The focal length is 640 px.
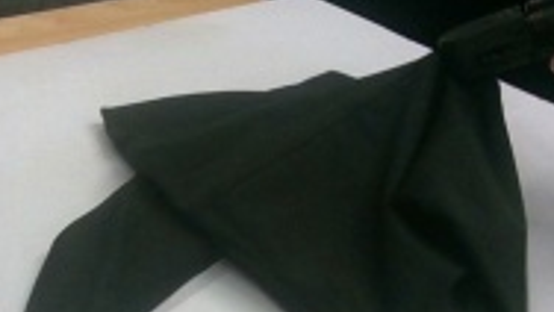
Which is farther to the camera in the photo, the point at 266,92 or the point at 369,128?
the point at 266,92

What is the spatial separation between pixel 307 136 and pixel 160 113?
0.09 meters

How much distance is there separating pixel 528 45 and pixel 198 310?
0.626 ft

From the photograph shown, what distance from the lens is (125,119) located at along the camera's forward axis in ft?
1.23

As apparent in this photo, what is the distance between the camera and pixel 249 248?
294 millimetres

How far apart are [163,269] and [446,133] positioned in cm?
15.0

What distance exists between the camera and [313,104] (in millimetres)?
376

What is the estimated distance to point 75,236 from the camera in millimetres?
277

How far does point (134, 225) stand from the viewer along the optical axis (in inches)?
11.49

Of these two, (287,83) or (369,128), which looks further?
(287,83)

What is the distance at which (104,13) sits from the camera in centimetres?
57.3

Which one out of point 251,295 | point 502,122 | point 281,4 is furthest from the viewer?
point 281,4

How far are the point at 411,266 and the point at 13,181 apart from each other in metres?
0.20

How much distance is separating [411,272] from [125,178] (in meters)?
0.15

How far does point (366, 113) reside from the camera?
1.172 ft

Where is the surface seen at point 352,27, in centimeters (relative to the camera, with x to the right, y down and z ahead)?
(6.6, -11.3, 59.6)

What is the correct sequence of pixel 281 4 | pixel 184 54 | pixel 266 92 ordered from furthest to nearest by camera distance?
pixel 281 4
pixel 184 54
pixel 266 92

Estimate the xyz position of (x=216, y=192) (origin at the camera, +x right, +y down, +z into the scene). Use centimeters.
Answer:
(-3.0, 1.9, 31.9)

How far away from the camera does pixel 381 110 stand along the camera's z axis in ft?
1.16

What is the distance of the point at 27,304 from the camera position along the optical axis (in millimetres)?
239

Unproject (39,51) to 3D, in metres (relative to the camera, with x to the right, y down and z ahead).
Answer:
(-0.165, -0.073, 0.443)

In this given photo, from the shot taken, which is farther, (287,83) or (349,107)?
(287,83)

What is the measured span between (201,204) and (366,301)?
0.298ft
